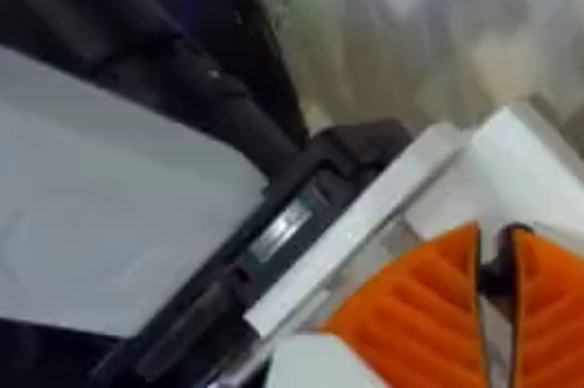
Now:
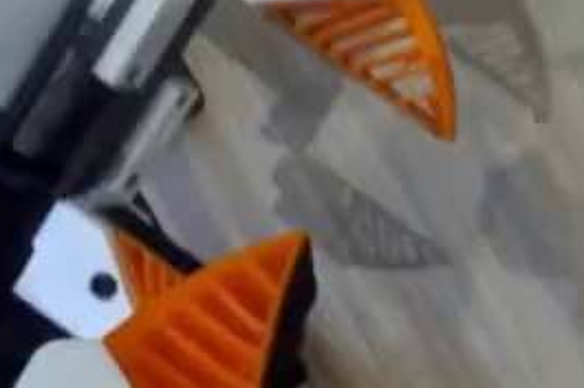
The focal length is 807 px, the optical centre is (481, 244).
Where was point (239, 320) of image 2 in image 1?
on the gripper
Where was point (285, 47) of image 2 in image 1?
hidden
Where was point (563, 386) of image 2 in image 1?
out of view
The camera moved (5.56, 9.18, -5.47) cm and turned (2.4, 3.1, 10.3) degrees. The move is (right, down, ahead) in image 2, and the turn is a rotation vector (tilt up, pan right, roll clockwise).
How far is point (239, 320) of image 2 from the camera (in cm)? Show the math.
Match in image 1: it moves with the camera, so can't triangulate
Depth by eye ≈ 14.6 cm
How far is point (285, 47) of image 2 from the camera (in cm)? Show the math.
Match in image 1: hidden, so can't triangulate
Depth by eye ≈ 45.2 cm
